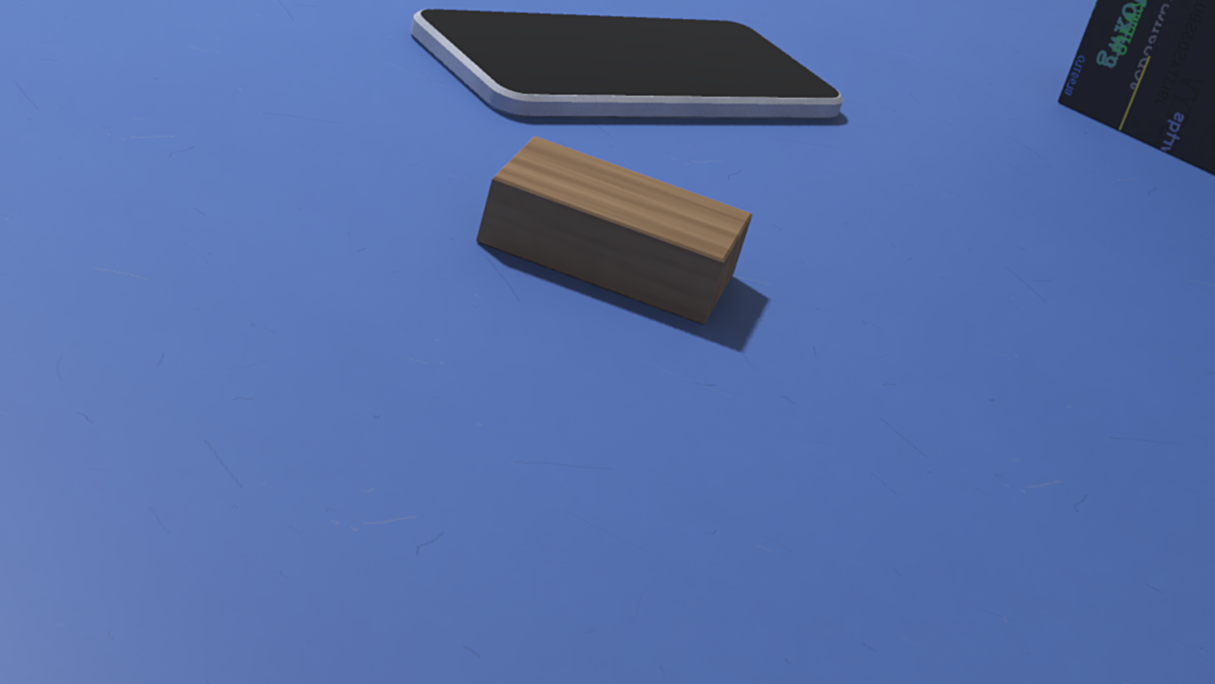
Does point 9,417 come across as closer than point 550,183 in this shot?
Yes

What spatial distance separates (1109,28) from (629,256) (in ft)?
1.067

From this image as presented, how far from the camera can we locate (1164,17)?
2.612 feet

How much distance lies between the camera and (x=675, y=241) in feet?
1.839

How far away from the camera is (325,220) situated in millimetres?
563

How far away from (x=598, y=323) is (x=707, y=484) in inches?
2.96

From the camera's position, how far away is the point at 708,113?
2.318 ft

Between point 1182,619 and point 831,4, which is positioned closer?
point 1182,619

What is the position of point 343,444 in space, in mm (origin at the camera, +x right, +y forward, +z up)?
(-60, 466, -23)

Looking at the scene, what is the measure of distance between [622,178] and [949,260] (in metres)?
0.125

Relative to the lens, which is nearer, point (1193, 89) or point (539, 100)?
point (539, 100)

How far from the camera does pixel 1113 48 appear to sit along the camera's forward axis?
2.659ft

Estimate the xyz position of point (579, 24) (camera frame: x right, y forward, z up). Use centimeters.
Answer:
(-1.0, 73.6, 11.3)

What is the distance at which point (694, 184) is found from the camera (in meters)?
0.655

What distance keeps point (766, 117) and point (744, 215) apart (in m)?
0.141

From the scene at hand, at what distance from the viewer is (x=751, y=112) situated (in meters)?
0.717

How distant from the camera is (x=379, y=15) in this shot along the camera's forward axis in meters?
0.714
